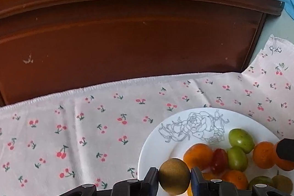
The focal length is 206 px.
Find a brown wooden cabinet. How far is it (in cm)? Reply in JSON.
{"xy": [120, 42], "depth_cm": 25.2}
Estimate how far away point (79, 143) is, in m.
0.222
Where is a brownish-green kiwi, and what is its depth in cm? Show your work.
Location: (174, 180)
Opposite edges: (173, 158), (176, 195)
Apparent size = √((176 − 173)² + (195 − 158)²) = 37 px
Real size ≈ 2.7 cm
Depth = focal length × real size ÷ apparent size = 206 × 2.7 ÷ 37 = 15.0 cm
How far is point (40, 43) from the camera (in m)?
0.198
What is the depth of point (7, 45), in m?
0.174
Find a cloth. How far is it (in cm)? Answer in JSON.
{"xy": [38, 139], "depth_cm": 21.2}
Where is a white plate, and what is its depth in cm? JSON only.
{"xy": [154, 141], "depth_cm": 23.0}
